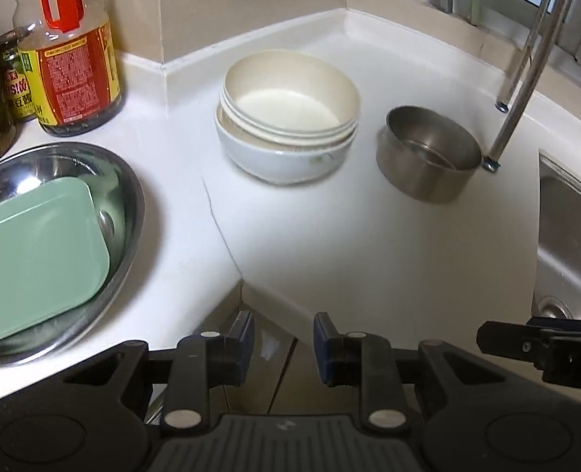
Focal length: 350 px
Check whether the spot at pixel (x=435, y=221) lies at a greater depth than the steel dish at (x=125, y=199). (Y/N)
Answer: Y
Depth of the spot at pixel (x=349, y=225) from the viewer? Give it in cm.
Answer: approximately 30.3 centimeters
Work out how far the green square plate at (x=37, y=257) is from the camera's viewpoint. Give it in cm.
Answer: approximately 22.8 centimeters
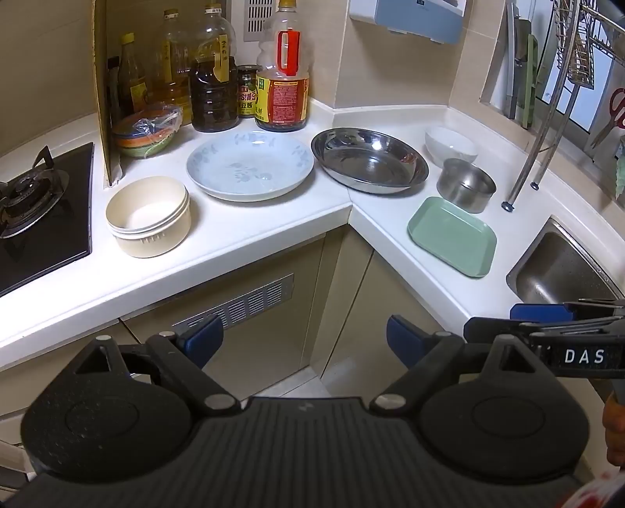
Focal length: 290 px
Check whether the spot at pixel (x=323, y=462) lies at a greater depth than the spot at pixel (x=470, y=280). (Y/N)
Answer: N
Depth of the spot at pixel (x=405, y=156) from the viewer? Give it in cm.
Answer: approximately 52.1 centimeters
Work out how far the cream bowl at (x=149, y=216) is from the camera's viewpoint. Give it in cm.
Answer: approximately 38.3 centimeters
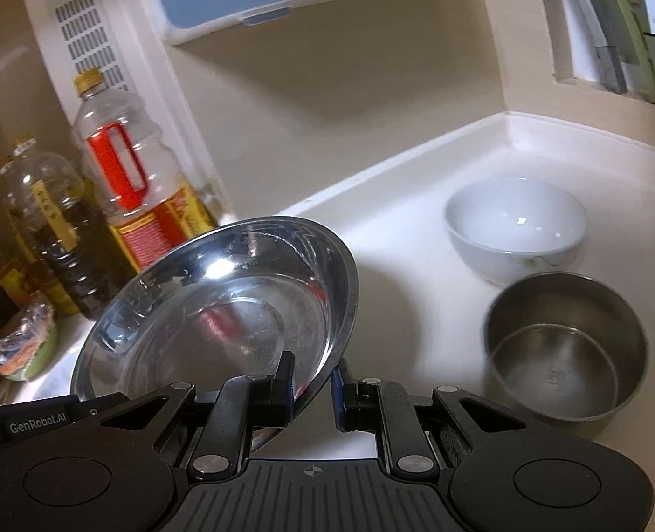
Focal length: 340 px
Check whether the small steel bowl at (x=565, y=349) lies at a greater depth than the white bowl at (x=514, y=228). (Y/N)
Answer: N
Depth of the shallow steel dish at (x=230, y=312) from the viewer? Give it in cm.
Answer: approximately 22.3 centimeters
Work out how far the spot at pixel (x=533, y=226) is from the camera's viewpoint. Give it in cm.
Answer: approximately 28.1 centimeters
